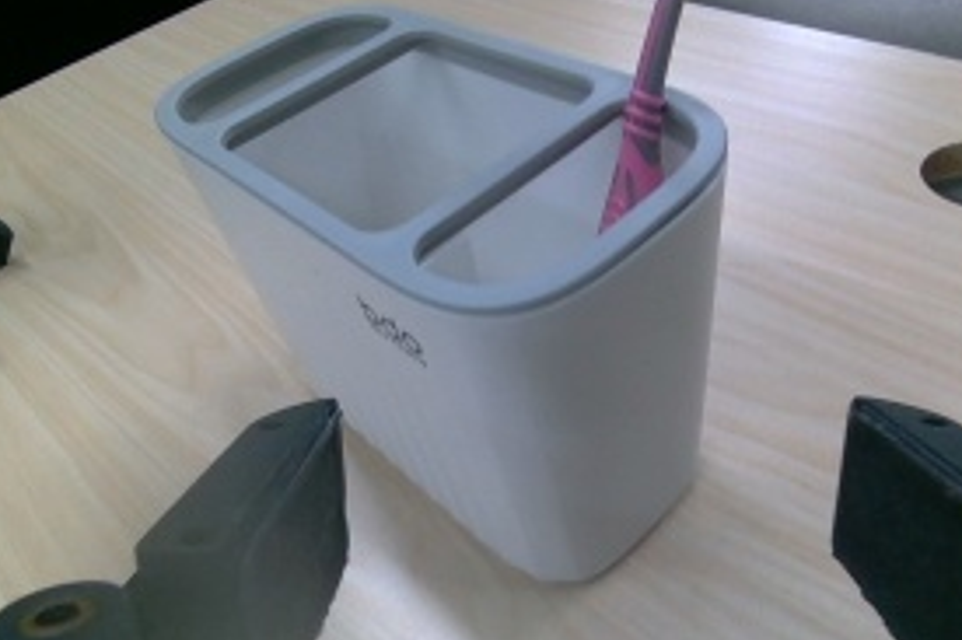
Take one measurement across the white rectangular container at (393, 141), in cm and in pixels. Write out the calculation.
Physical size ≈ 16.5 cm
Edge pixels: (270, 36), (698, 418)
Size in the image = √((698 - 270)² + (418 - 36)²) = 574 px
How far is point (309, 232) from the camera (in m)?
0.155
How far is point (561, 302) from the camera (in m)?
0.131
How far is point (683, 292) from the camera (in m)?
0.160
